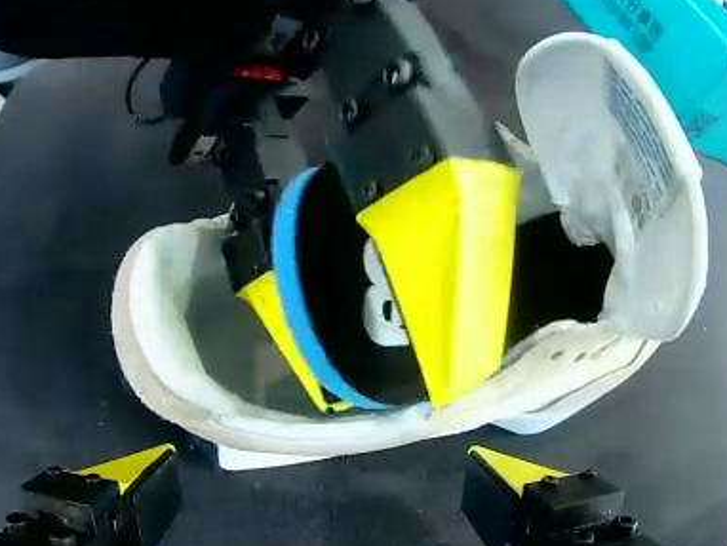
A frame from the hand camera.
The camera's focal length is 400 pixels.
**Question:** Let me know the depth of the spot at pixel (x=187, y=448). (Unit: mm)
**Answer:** 168 mm

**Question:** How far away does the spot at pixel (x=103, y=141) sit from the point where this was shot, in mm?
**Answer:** 231 mm

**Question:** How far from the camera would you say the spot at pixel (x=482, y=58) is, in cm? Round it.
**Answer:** 31 cm

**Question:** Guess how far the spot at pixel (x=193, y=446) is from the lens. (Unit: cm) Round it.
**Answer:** 17 cm

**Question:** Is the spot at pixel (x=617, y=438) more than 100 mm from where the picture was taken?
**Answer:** yes

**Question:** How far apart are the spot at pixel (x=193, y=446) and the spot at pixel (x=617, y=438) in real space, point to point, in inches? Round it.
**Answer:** 10 in

